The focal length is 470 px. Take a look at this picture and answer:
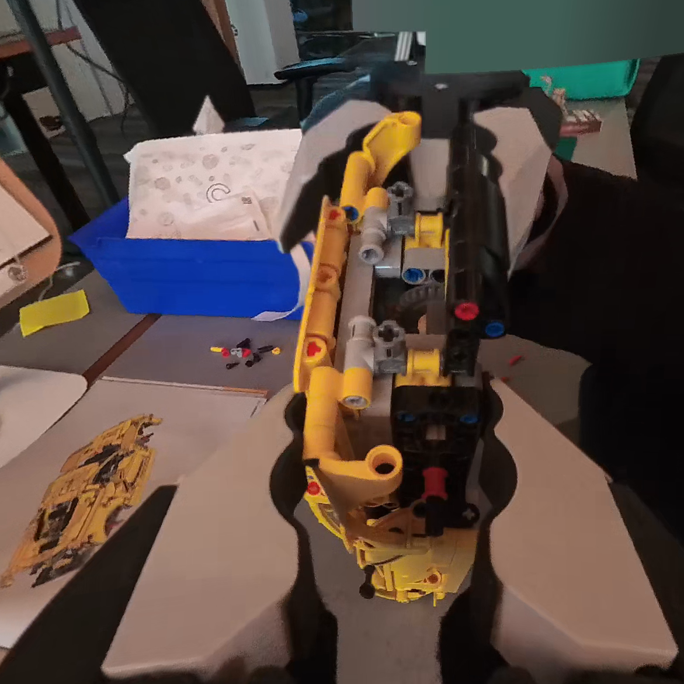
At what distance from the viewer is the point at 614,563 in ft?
0.215

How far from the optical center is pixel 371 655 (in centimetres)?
26.0

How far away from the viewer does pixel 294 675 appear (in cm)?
25.5

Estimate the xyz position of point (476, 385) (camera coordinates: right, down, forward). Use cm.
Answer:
(3.4, 1.2, 11.4)

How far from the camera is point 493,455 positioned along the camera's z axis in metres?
0.101

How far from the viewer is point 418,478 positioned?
0.125m

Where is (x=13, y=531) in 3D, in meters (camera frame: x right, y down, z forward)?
(-0.244, 0.147, 0.369)

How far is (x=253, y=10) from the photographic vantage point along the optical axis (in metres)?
4.913

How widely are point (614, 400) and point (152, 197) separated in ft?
1.850

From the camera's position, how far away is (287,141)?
2.103 ft

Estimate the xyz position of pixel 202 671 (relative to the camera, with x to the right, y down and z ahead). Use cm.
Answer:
(-1.8, 4.3, 5.7)

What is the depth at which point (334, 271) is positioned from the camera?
135 mm

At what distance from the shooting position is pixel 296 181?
0.176m
